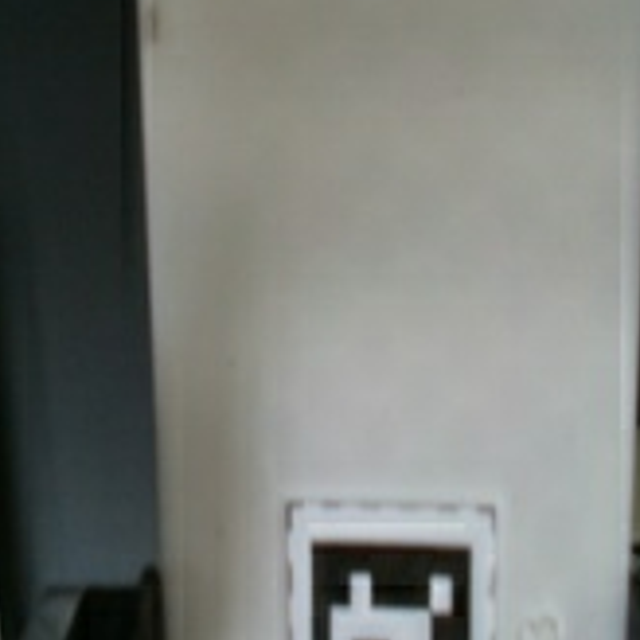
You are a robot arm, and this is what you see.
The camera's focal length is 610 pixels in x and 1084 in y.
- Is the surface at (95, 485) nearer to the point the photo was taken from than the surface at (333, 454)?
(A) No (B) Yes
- (A) No
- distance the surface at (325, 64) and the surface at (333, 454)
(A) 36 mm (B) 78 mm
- (A) 36 mm
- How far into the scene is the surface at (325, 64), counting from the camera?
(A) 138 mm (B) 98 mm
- (B) 98 mm
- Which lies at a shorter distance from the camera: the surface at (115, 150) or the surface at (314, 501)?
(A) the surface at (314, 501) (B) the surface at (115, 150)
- (A) the surface at (314, 501)
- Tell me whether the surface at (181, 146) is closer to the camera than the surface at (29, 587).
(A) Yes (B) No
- (A) Yes
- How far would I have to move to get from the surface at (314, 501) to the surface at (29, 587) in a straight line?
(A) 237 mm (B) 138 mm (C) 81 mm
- (A) 237 mm
